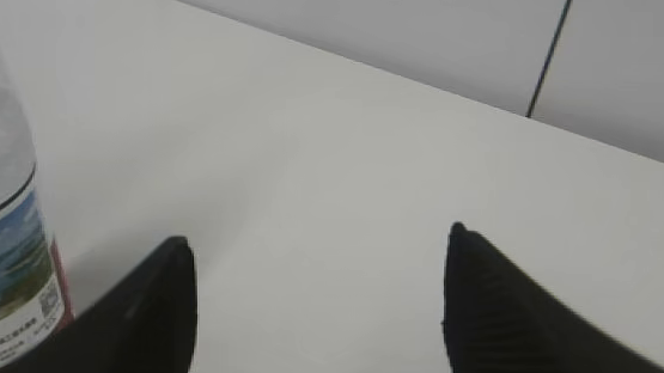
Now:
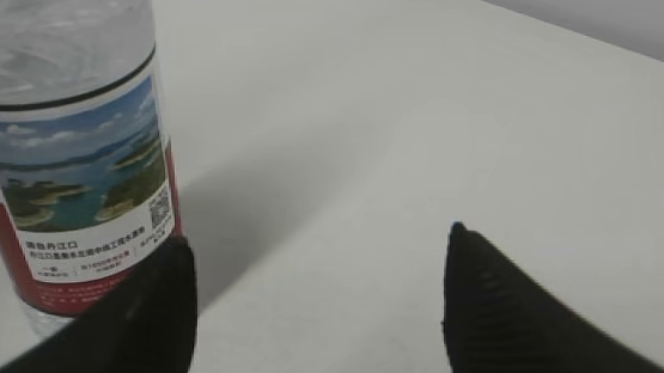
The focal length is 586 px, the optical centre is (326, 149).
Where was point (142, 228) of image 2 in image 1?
[34, 319]
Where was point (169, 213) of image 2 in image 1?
[58, 301]
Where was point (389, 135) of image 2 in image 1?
[264, 191]
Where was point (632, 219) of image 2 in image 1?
hidden
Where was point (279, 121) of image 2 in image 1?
[161, 187]
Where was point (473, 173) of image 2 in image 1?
[338, 220]
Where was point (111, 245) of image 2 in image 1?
[6, 338]
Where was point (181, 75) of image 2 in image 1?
[62, 149]
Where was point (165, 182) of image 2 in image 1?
[53, 275]
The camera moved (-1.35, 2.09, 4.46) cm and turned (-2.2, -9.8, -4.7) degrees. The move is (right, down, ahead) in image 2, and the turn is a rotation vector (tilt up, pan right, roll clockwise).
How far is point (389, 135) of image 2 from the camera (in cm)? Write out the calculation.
Match in image 1: (264, 191)
Lens distortion: small
With the camera's turn undone = (264, 191) rotated by (2.2, 9.8, 4.7) degrees = (362, 167)
Shift in y = 167 - 135 = 32 px
Pixels from centre = 167 - 149 = 18 px
Depth = (focal length × move down - pixels from centre × move ahead) / shift = (586 × 2.09 - 18 × 4.46) / 32 = (1224.74 - 80.28) / 32 = 1144.46 / 32 = 35.8 cm
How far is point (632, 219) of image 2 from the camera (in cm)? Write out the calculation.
Match in image 1: hidden, so can't triangulate
Estimated depth ≈ 31.2 cm
